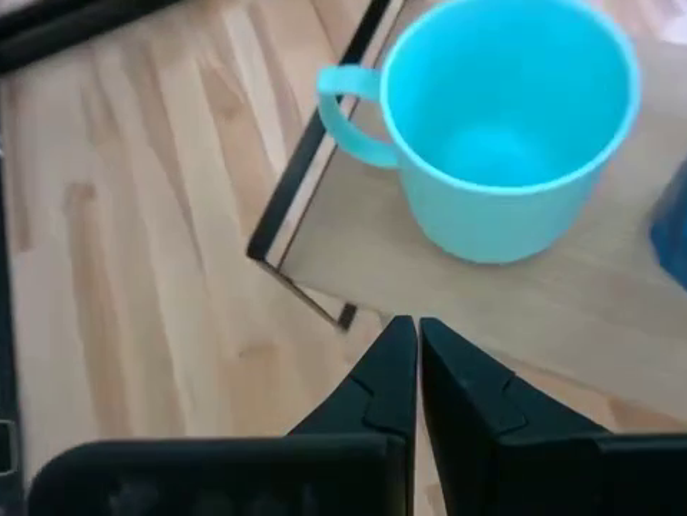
How far does pixel (600, 194) lie from the point of view of this shot? Reply in plain English. Maybe 22.3 centimeters.
I need the actual distance from pixel (269, 237) to pixel (106, 185), not the on-screen one. Reply in plain English. About 34.2 centimeters.
What's the straight distance from pixel (46, 427) over to pixel (294, 158)? Reply in plain English. ~35.0 centimeters
